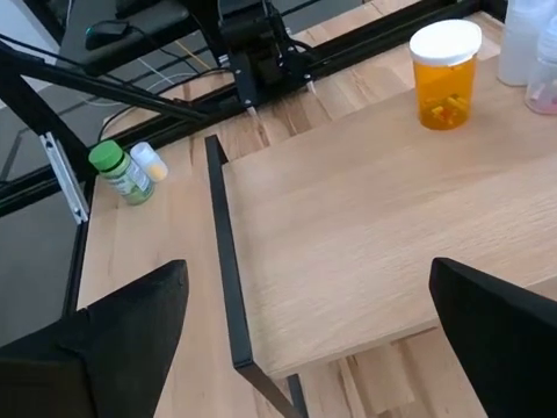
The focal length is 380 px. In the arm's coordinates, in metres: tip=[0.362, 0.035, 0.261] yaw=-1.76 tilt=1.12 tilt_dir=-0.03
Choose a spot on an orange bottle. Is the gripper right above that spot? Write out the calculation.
Orange bottle: pixel (446, 76)
Spot straight below the gripper: (375, 393)
Gap right in the image ≈ 0.085 m
Gap up in the image ≈ 0.177 m
Image right, in the arm's axes = (cos(yaw), sin(yaw)) = (cos(-1.76), sin(-1.76)) = (-0.188, -0.982)
Image up, in the arm's axes = (-sin(yaw), cos(yaw)) = (0.982, -0.188)
Move = gap right * image right + gap up * image up = 0.085 * (-0.188, -0.982) + 0.177 * (0.982, -0.188) = (0.158, -0.117) m
New position = tip + move = (0.362, 0.035) + (0.158, -0.117) = (0.520, -0.082) m
Distance to move = sqrt(0.158^2 + (-0.117)^2) = 0.197 m
Lined up (within 0.02 m)? 0.197 >= 0.02, so no
